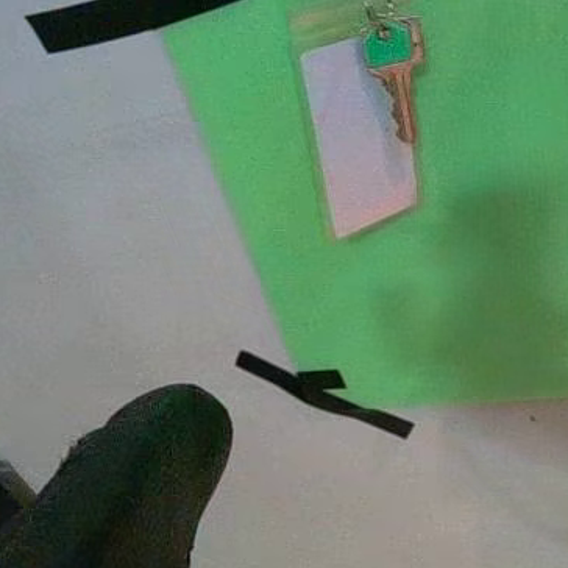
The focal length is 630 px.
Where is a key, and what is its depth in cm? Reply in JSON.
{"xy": [394, 44], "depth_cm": 25.2}
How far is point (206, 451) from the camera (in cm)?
9.3
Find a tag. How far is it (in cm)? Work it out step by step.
Pixel: (369, 167)
Edges: (344, 41), (378, 222)
Apparent size = √((378 − 344)² + (222 − 41)²) = 184 px
Physical size ≈ 7.5 cm
Distance from the camera = focal length × physical size ÷ apparent size = 630 × 7.5 ÷ 184 = 25.7 cm
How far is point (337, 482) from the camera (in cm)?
48.8
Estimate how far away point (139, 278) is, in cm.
38.4
